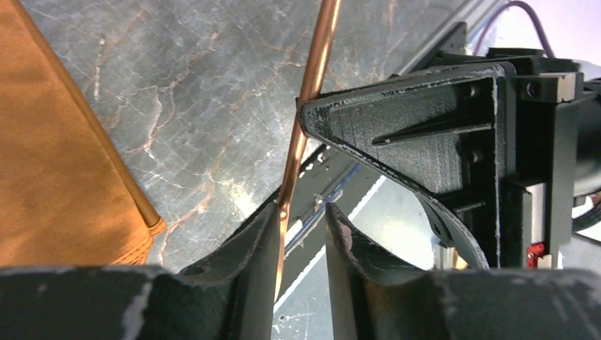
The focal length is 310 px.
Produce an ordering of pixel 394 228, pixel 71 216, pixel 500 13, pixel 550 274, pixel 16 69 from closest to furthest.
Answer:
pixel 550 274 → pixel 16 69 → pixel 71 216 → pixel 394 228 → pixel 500 13

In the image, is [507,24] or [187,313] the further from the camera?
[507,24]

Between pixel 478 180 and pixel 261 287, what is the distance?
0.113m

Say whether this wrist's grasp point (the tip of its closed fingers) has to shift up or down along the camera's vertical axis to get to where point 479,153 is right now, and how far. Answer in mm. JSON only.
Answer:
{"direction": "up", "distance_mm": 27}

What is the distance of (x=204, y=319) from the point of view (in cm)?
4.7

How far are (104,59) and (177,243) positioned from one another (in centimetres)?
13.5

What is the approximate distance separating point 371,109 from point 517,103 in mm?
61

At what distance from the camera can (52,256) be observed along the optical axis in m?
0.152

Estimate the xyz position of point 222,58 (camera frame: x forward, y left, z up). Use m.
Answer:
(0.211, 0.057, 0.078)

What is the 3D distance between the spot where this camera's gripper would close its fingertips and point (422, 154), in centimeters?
6.2

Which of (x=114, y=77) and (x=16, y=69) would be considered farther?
(x=114, y=77)

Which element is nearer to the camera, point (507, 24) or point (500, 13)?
point (500, 13)

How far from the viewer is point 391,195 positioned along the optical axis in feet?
1.537

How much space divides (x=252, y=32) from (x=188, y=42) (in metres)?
0.050

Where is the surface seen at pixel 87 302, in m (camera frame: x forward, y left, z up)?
(0.031, 0.022, -0.014)

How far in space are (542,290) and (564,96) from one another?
109mm

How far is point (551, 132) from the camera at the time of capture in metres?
0.118

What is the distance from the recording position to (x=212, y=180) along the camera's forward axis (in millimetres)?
237

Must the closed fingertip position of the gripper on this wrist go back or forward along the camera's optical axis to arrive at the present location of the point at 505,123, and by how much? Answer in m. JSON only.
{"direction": "back", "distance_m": 0.024}

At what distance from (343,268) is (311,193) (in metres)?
0.251

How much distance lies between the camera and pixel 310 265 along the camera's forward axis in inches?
14.55

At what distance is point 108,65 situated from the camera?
0.544 ft

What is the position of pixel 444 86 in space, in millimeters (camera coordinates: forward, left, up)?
(131, -60, 37)

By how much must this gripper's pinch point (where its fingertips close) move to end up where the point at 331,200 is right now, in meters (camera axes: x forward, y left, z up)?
(0.205, -0.032, -0.015)

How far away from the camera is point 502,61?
12.1 cm

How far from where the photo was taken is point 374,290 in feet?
0.146

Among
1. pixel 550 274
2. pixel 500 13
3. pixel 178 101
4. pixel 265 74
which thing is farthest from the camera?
pixel 500 13
